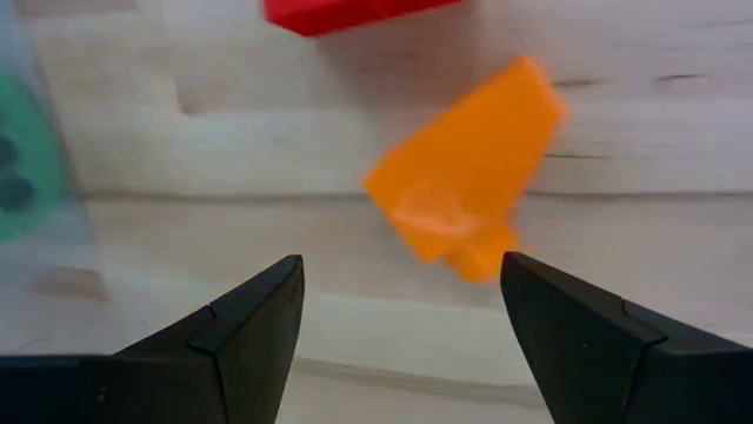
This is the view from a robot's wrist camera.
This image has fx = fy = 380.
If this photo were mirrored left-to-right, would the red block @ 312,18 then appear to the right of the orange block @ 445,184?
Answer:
yes
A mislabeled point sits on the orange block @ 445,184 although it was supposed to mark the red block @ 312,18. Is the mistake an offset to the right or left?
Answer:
right
